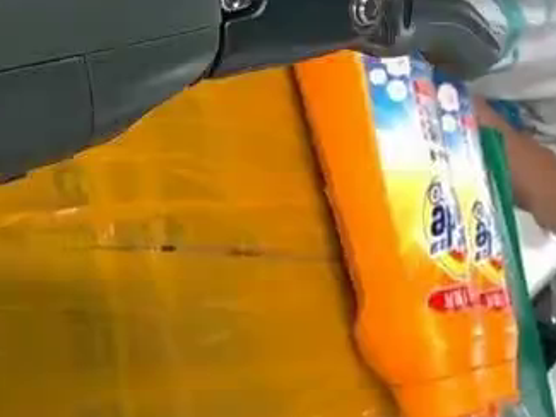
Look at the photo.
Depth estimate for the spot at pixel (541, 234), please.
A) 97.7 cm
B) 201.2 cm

A) 97.7 cm

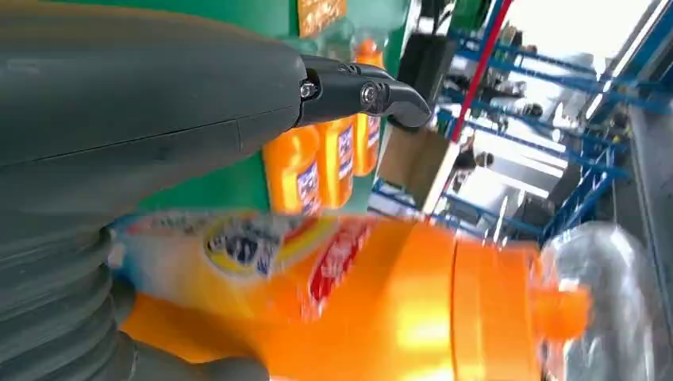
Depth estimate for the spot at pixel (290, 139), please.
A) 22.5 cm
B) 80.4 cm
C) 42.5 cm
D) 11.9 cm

C) 42.5 cm

